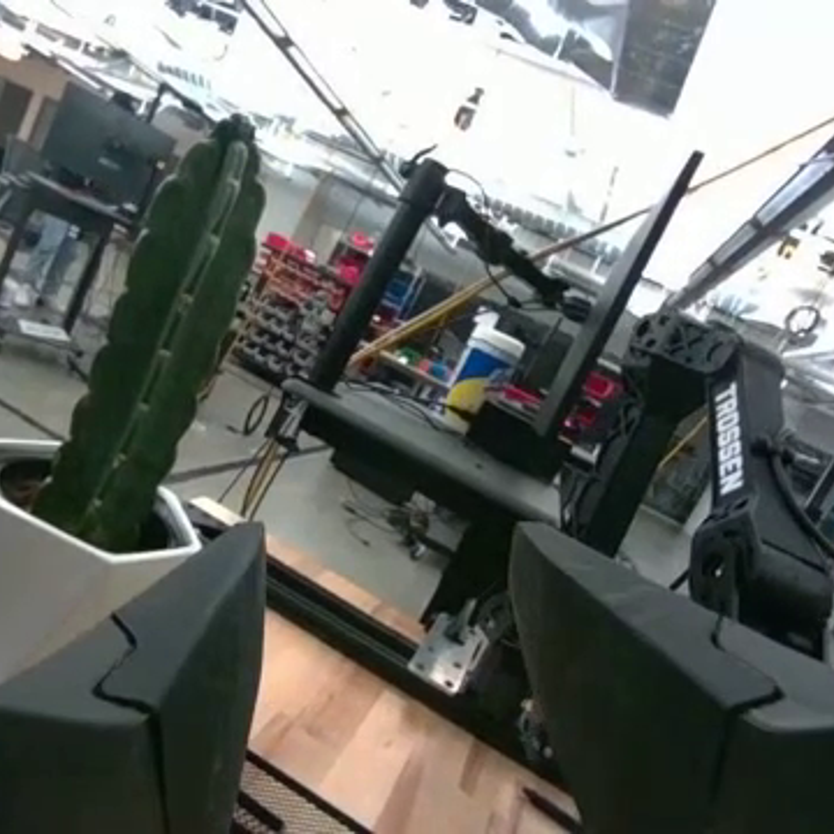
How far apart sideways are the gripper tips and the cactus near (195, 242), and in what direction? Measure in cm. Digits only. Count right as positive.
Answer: -7.7
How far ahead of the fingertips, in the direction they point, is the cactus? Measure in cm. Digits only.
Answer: 29.6
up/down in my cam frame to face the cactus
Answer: up
